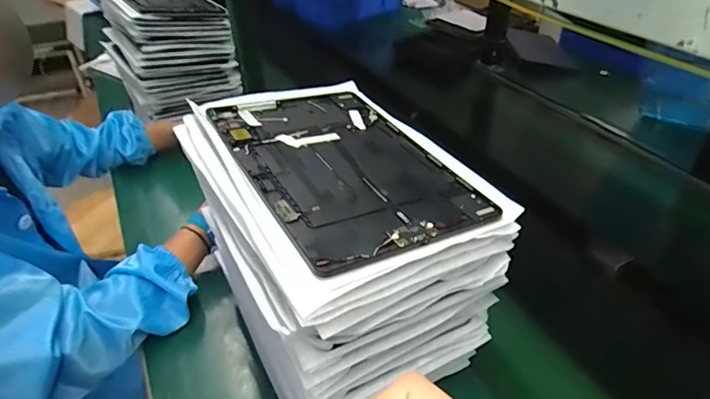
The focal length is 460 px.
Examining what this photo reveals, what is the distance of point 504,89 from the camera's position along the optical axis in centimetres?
137.3

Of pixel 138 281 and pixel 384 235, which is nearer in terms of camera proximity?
pixel 384 235

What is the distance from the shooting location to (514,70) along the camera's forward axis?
1.341 meters

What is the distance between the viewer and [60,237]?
0.701 m

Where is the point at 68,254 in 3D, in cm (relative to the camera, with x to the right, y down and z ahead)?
(-41.5, 8.1, 69.2)

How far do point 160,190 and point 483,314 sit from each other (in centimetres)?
64.2

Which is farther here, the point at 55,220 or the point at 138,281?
the point at 55,220

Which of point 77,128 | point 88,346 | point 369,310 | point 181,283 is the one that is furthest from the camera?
point 77,128

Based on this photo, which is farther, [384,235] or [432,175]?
[432,175]

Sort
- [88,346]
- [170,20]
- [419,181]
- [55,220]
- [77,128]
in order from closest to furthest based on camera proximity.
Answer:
1. [419,181]
2. [88,346]
3. [55,220]
4. [77,128]
5. [170,20]

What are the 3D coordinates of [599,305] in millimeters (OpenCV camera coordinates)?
(584, 252, 1051)

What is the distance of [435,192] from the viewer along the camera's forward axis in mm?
388

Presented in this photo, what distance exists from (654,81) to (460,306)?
92.4 centimetres

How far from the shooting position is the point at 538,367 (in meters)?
0.574

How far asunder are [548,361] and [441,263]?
1.111 ft

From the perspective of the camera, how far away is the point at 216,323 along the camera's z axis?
61.3cm

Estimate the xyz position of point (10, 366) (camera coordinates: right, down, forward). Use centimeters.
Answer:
(-34.1, 16.7, 47.2)

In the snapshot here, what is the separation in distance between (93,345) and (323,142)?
36.0cm

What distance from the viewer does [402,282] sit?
0.326m

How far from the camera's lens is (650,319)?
38.27 inches

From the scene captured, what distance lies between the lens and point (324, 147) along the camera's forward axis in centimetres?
44.3

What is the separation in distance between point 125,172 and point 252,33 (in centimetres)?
41.4
